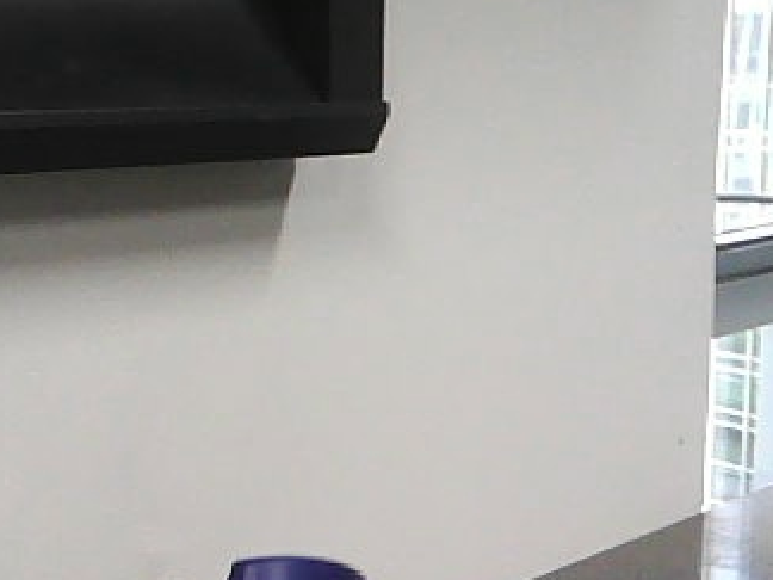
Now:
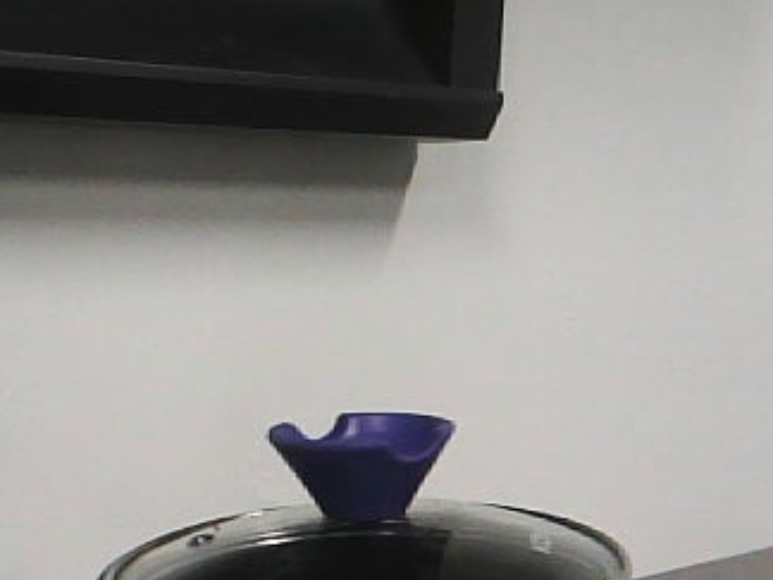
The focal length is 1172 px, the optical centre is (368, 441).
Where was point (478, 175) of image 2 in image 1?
[363, 178]
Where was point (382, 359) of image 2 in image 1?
[271, 386]
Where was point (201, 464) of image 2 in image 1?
[79, 525]
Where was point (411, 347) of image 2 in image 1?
[301, 370]
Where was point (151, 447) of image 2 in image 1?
[21, 515]
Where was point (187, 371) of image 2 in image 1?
[55, 428]
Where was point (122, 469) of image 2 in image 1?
out of view
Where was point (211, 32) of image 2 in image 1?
[53, 59]
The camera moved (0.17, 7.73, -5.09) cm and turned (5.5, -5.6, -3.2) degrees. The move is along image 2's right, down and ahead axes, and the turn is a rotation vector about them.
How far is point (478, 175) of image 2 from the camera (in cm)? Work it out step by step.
Same point in image 1: (363, 178)
Lens distortion: small
With the camera's turn undone = (363, 178) rotated by (-5.5, 5.6, 3.2) degrees = (488, 296)
Parallax in y = 296 - 175 = 121 px
Pixels from centre = 296 - 441 = -145 px
Depth = (focal length * move down - pixels from centre * move ahead) / parallax = (1172 * 7.73 - (-145) * (-5.09)) / 121 = (9059.56 - 738.05) / 121 = 8321.51 / 121 = 68.8 cm
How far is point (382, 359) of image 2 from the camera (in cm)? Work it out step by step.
Same point in image 1: (271, 386)
Lens distortion: small
With the camera's turn undone = (271, 386) rotated by (-5.5, 5.6, 3.2) degrees = (386, 497)
Parallax in y = 497 - 359 = 138 px
Pixels from centre = 497 - 441 = 56 px
Depth = (focal length * move down - pixels from centre * move ahead) / parallax = (1172 * 7.73 - 56 * (-5.09)) / 138 = (9059.56 - (-285.04)) / 138 = 9344.6 / 138 = 67.7 cm
